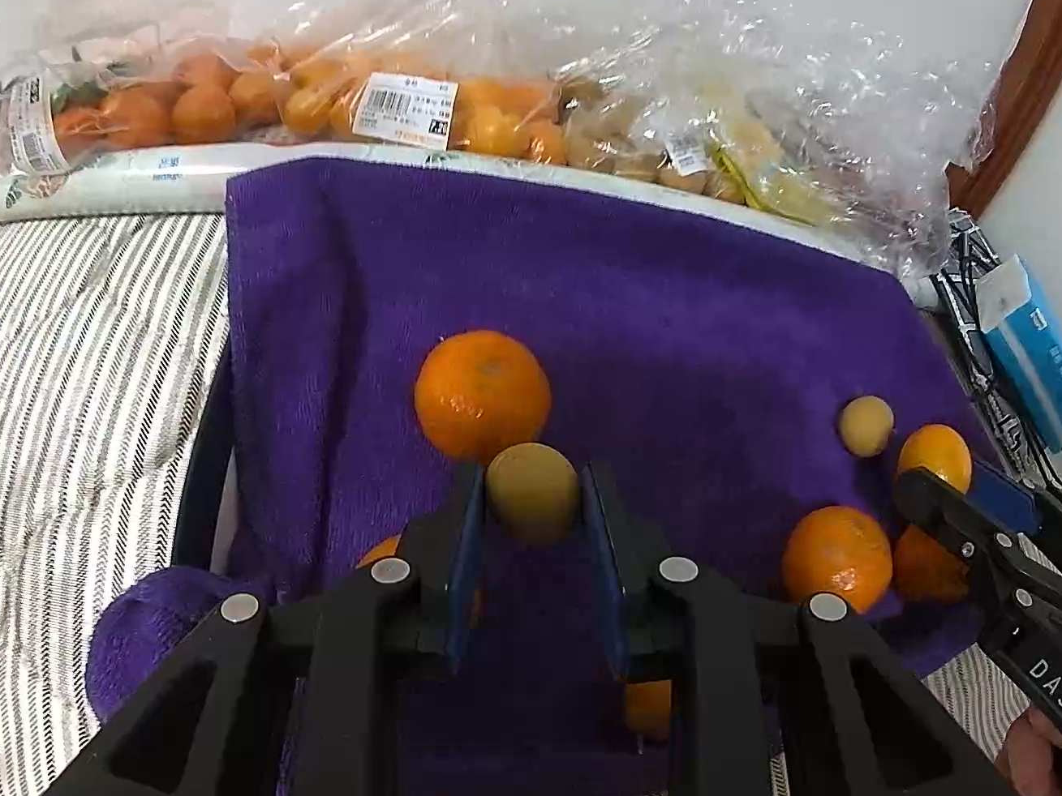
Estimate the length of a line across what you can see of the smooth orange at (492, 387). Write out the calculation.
Physical size: about 3.9 cm
Endpoints: (421, 425), (538, 363)
Apparent size = sqrt((538 - 421)^2 + (425 - 363)^2) = 132 px
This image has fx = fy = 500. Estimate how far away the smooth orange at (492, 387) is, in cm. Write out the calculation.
Depth = focal length * physical size / apparent size = 500 * 3.9 / 132 = 14.8 cm
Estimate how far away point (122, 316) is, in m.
0.15
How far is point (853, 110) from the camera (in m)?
0.26
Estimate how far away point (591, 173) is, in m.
0.23
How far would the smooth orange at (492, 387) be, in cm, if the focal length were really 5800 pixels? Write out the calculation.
Depth = focal length * physical size / apparent size = 5800 * 3.9 / 132 = 171.4 cm
